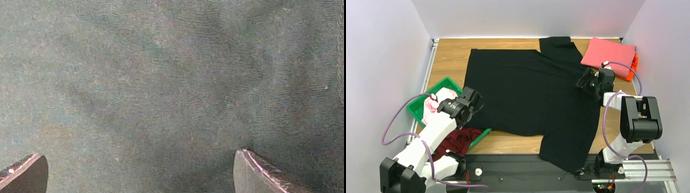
If I wanted my jaws lined up with the black cloth at (133, 19), how far would I slide sideways (centimetres)?
Around 0.4 cm to the left.

Please estimate how far the black cloth at (133, 19) lies ahead of the gripper tips along its pointing axis. (in centimetres)
Still 7.5 cm.

